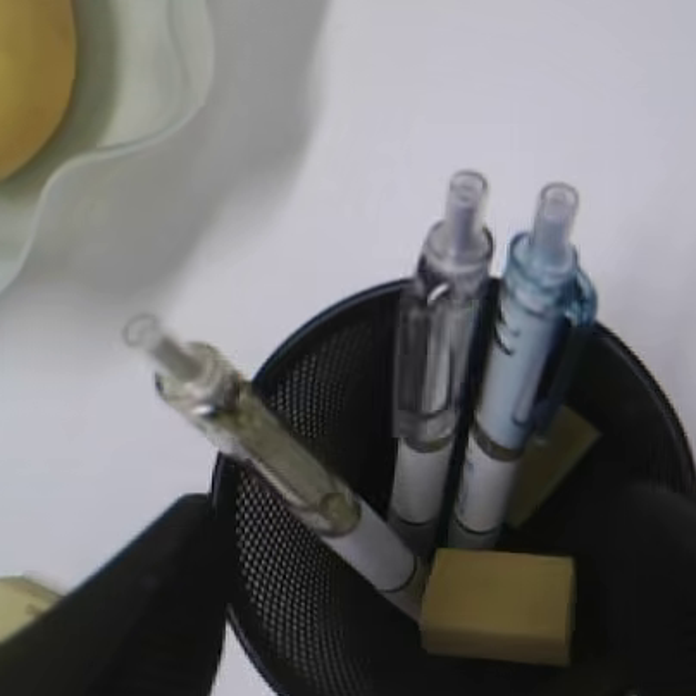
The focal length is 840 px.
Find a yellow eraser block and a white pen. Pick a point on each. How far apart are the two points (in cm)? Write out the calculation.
Yellow eraser block: pixel (16, 600), depth ≈ 24.5 cm
White pen: pixel (548, 293), depth ≈ 13.1 cm
Difference across the image ≈ 15.8 cm
Depth difference = 24.5 - 13.1 = 11.4 cm
Distance = √(difference across the image² + depth difference²) = √(15.8² + 11.4²) = 19.5 cm
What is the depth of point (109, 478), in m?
0.250
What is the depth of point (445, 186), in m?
0.243
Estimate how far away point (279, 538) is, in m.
0.159
